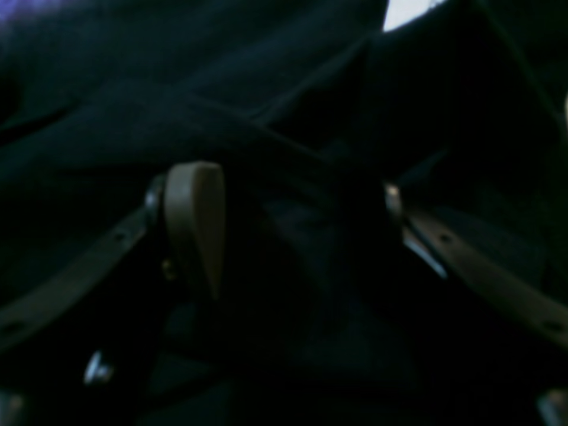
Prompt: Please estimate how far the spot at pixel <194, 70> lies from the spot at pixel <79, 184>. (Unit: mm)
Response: about 66 mm

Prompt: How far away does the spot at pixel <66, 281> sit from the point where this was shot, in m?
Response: about 0.064 m

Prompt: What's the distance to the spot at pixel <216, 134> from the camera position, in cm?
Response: about 12.0 cm

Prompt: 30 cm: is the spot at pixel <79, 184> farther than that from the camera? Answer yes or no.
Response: no

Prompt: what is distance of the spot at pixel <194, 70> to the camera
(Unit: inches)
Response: about 5.4 in

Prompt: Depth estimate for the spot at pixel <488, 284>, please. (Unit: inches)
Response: about 2.5 in

